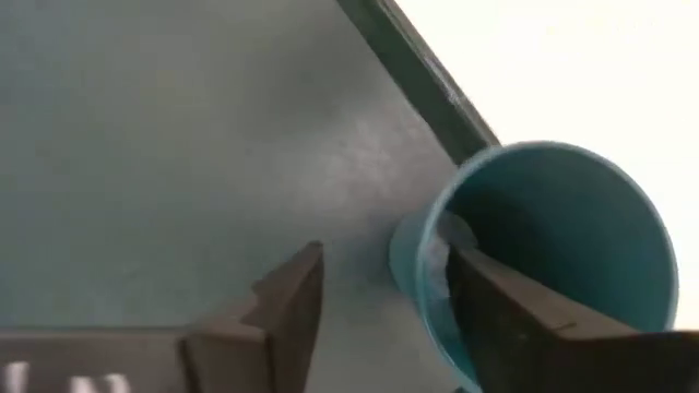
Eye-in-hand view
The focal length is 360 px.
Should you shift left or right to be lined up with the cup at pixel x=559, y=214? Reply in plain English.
Relative to the end effector, the cup at pixel x=559, y=214 falls on the right.
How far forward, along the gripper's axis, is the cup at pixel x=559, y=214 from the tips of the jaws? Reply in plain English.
The axial distance from the jaws to the cup at pixel x=559, y=214 is 3.9 cm.
